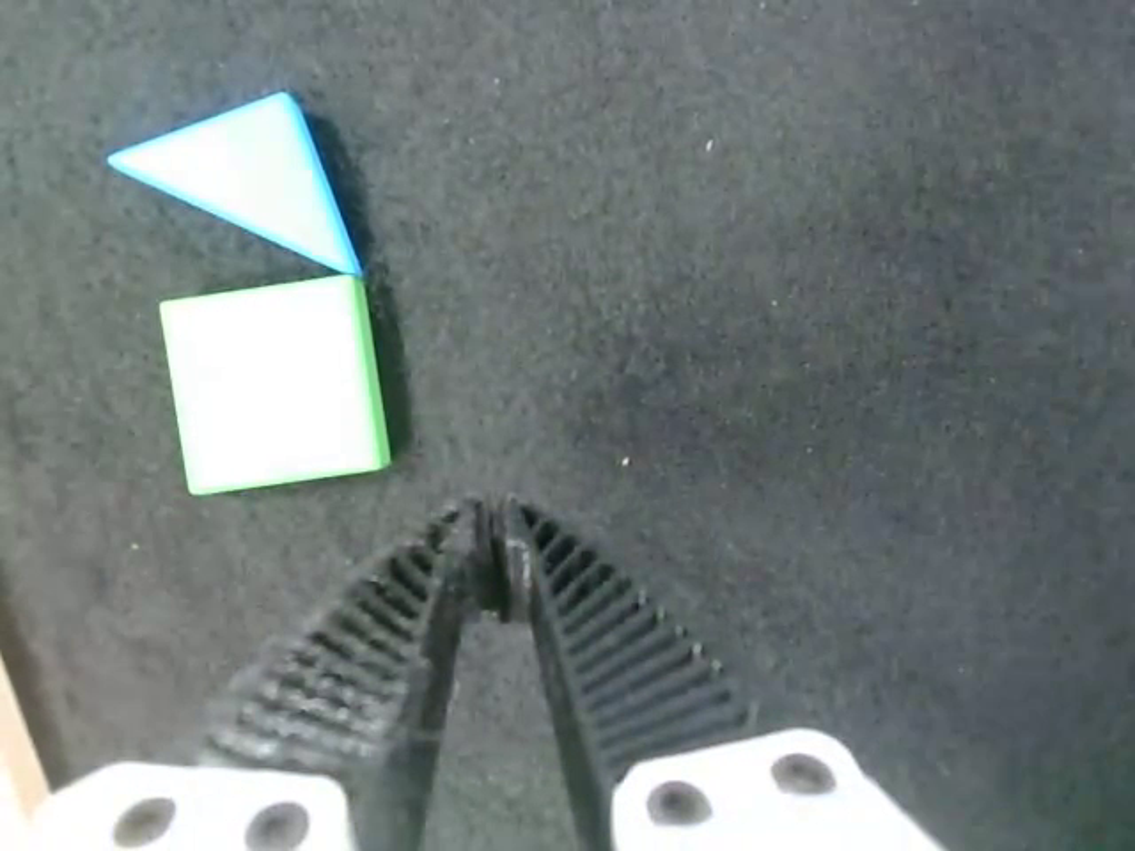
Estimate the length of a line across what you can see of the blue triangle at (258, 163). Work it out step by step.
True span ≈ 2.4 cm
Endpoints: (232, 222), (290, 95)
Apparent span = √((290 − 232)² + (222 − 95)²) = 140 px
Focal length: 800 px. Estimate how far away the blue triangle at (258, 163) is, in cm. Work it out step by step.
Distance = focal length × true span ÷ apparent span = 800 × 2.4 ÷ 140 = 13.7 cm
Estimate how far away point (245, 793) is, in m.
0.074
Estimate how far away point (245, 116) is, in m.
0.141
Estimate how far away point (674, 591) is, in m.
0.150
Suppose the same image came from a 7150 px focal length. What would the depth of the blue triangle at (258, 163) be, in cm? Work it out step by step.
Distance = focal length × true span ÷ apparent span = 7150 × 2.4 ÷ 140 = 122.6 cm
